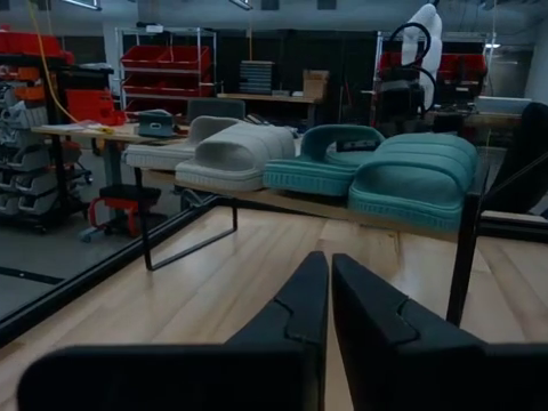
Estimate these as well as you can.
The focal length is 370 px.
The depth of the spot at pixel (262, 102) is four hundred forty-five centimetres.
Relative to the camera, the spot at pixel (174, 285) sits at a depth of forty-nine centimetres.
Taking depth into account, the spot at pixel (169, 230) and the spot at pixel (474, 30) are four hundred forty-six centimetres apart.
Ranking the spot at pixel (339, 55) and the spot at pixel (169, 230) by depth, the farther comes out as the spot at pixel (339, 55).
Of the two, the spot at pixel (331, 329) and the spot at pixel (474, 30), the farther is the spot at pixel (474, 30).
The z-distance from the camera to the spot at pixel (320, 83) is four hundred fifteen centimetres.
